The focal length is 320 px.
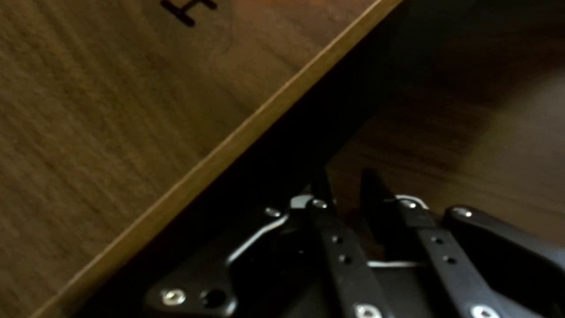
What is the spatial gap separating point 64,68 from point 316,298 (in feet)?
0.35

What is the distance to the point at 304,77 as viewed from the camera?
11.8cm

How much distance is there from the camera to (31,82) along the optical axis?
0.10 metres

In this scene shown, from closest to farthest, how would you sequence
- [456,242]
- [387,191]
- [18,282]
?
[18,282]
[456,242]
[387,191]

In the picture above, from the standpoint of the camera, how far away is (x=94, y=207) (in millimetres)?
92

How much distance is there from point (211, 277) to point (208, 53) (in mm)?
74

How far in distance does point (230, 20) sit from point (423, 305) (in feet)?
0.36

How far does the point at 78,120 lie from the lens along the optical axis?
0.332ft

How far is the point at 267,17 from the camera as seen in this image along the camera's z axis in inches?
4.77

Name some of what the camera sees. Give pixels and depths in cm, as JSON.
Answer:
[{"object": "wooden panel", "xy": [132, 111], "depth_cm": 10.4}]

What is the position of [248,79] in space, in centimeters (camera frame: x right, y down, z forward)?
(-1.2, -2.8, 11.1)

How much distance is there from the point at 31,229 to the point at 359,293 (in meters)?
0.09

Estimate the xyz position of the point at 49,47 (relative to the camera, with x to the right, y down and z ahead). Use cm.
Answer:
(-8.0, -3.8, 11.0)

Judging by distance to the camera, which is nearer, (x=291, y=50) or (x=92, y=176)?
(x=92, y=176)

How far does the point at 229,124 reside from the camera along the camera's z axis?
0.343 feet

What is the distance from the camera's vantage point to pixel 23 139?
0.10 m

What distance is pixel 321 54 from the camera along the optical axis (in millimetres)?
117

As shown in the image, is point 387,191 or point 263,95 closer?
point 263,95
